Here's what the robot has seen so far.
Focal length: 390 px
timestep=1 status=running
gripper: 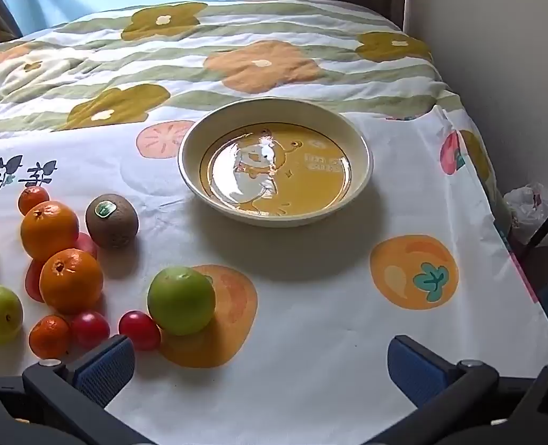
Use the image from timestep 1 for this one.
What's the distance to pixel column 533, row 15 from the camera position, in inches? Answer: 28.0
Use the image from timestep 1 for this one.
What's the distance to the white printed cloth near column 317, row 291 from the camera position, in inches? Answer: 13.3
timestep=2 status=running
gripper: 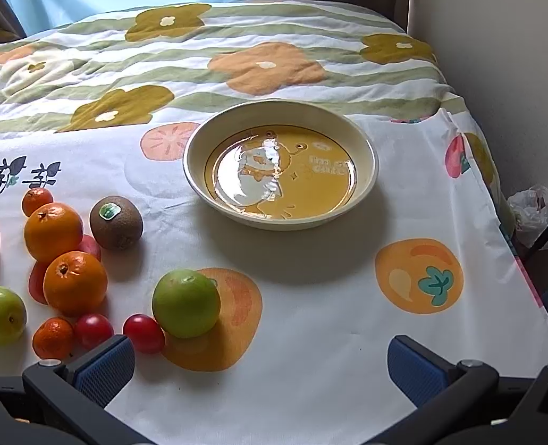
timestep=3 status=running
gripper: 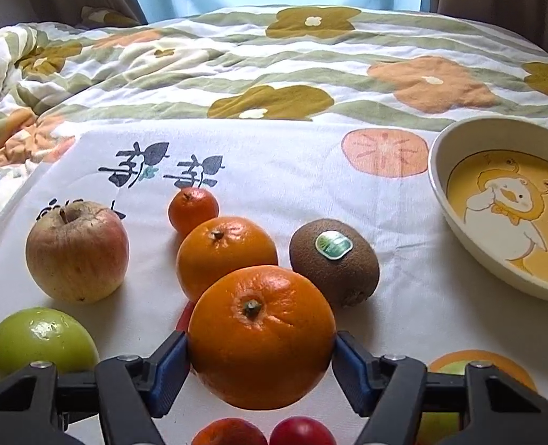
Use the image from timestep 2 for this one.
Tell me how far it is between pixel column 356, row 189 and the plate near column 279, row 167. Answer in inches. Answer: 3.5
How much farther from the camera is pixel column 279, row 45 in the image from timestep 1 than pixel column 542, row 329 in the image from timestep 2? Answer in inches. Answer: 30.9
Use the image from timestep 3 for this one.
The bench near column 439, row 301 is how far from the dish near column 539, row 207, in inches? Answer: 5.4
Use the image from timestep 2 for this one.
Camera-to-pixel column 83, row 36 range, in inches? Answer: 45.1
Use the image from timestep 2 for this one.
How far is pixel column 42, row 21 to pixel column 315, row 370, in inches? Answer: 74.4
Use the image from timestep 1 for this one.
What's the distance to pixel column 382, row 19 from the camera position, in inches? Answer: 49.4
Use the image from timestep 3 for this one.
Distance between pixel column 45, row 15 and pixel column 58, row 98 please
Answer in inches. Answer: 33.9
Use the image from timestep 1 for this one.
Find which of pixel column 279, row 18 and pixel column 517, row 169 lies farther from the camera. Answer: pixel column 279, row 18
